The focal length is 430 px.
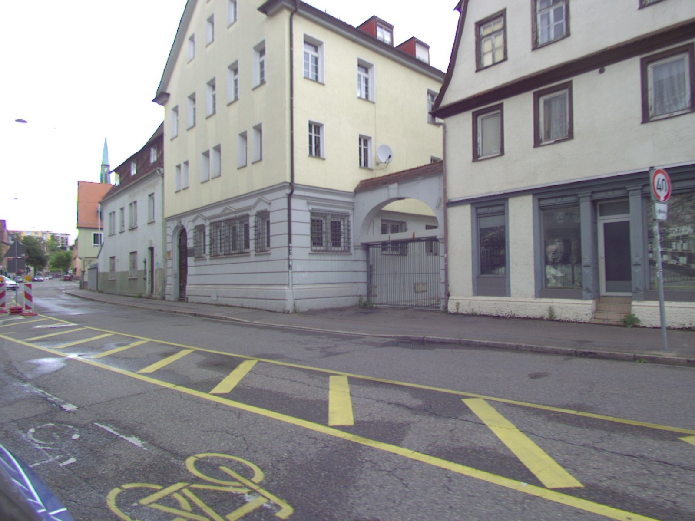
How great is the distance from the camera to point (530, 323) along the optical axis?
11456 millimetres

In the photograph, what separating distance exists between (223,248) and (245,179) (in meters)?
3.75

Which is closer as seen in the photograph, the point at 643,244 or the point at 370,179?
the point at 643,244

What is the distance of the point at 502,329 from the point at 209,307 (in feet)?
44.8

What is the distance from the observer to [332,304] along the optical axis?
54.5 feet

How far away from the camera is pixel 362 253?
1753 cm

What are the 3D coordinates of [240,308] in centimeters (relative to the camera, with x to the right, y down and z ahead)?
(-435, 192, 1786)

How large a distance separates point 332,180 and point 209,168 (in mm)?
7352

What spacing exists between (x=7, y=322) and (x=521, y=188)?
57.4 ft

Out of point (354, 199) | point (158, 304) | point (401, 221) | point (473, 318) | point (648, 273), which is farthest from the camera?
point (158, 304)

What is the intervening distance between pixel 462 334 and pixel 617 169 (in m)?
5.58

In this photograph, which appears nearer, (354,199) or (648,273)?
(648,273)

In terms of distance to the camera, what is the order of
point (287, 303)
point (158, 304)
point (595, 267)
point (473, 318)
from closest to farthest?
point (595, 267)
point (473, 318)
point (287, 303)
point (158, 304)

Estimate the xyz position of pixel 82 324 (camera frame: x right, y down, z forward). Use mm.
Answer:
(-8491, 2016, 14291)

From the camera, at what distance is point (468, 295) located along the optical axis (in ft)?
44.5

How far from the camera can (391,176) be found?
16.5 meters

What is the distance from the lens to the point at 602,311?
10997 millimetres

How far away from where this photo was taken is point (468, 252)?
1361cm

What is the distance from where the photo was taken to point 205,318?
52.0 feet

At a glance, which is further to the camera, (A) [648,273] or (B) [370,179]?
(B) [370,179]

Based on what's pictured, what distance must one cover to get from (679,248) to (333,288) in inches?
430

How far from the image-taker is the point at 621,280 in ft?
36.0

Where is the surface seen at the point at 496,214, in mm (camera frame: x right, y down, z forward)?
(4559, -1361, 13093)
